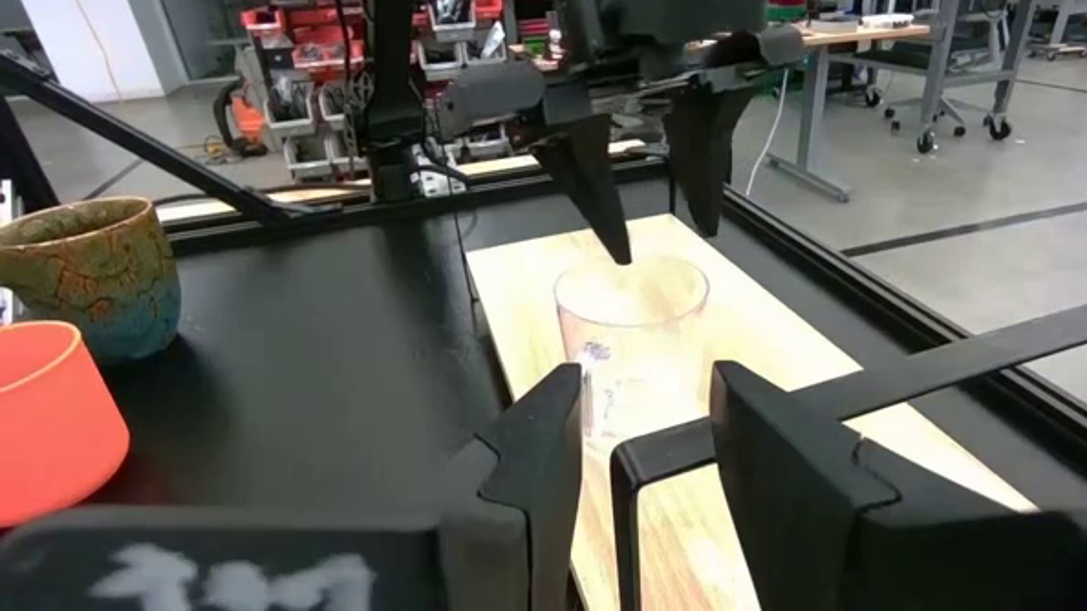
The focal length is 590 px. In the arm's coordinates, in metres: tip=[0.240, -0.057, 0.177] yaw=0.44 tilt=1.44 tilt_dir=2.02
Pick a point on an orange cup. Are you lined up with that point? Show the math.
Orange cup: at (63, 427)
Going straight down, the gripper lands at: (648, 449)
Offset right in the image ≈ -0.311 m
Offset up in the image ≈ 0.158 m
Image right, in the arm's axes = (cos(yaw), sin(yaw)) = (cos(0.44), sin(0.44)) = (0.905, 0.426)
Image up, in the arm's axes = (-sin(yaw), cos(yaw)) = (-0.426, 0.905)
Move = offset right * image right + offset up * image up = -0.311 * (0.905, 0.426) + 0.158 * (-0.426, 0.905) = (-0.349, 0.011) m
Goal = tip + move = (0.240, -0.057) + (-0.349, 0.011) = (-0.109, -0.046) m
Distance to move = sqrt((-0.349)^2 + 0.011^2) = 0.349 m
Lined up (within 0.02 m)? 0.349 >= 0.02, so no
